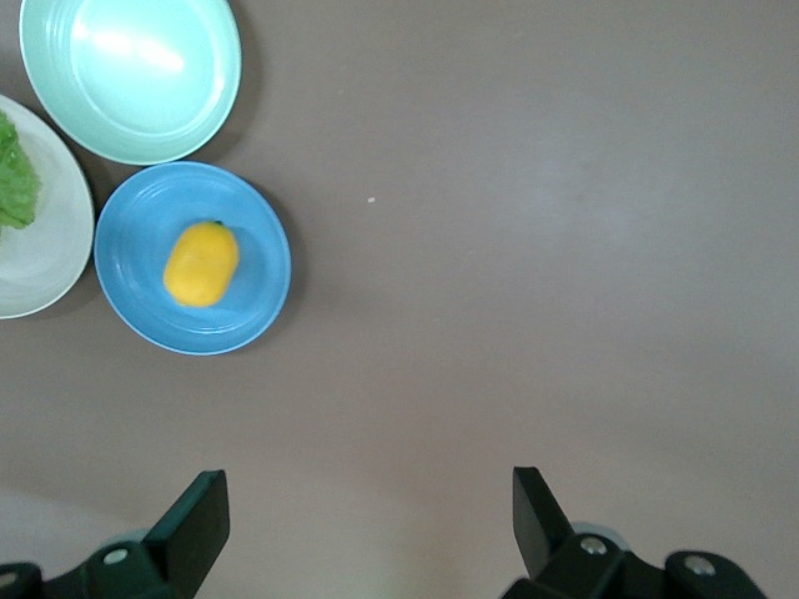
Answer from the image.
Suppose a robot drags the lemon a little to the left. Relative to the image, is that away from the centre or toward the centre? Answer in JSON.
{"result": "away from the centre"}

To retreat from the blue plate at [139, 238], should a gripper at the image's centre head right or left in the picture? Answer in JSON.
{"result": "right"}

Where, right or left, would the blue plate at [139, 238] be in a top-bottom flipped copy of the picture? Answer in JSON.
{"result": "left"}

